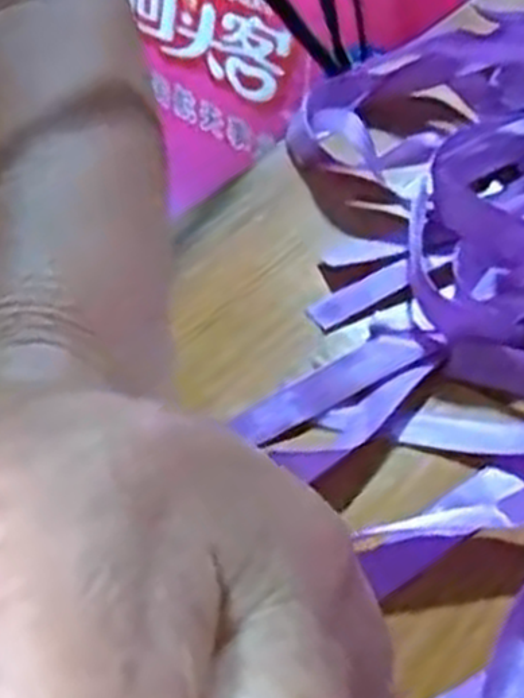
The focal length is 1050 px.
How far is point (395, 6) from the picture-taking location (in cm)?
59.8

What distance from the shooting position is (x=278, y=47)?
71.8cm

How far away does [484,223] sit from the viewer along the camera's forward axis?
10.45 inches

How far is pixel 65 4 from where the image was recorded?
284 millimetres

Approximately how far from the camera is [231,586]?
0.104 meters

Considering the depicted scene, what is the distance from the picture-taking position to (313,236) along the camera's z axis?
0.293 meters

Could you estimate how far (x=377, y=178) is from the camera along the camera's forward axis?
29.3 cm

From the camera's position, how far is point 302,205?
30.1 centimetres

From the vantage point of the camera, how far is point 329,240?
290mm
